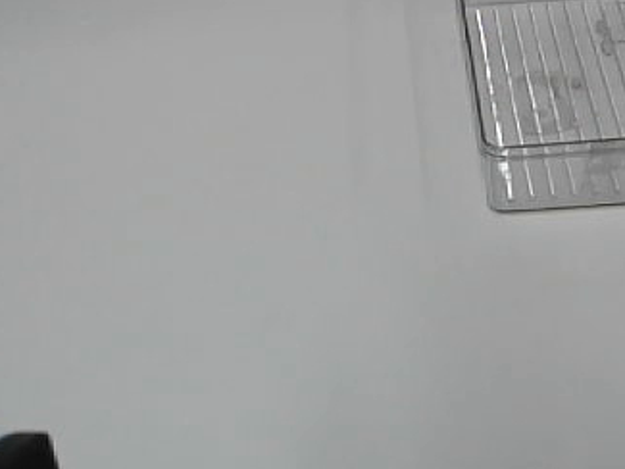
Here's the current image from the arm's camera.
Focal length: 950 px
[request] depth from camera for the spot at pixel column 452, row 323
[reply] 43.1cm.
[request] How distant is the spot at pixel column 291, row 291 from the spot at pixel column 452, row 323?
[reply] 7.9cm.
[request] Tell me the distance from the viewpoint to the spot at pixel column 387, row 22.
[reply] 58.6cm.
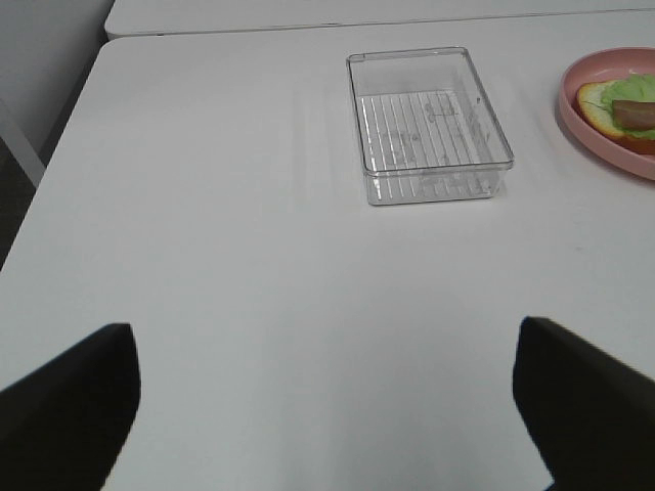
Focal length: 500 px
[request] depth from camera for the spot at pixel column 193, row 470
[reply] 33.3cm.
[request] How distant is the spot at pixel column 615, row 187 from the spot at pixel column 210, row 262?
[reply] 38.6cm.
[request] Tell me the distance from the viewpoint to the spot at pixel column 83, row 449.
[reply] 9.5cm.
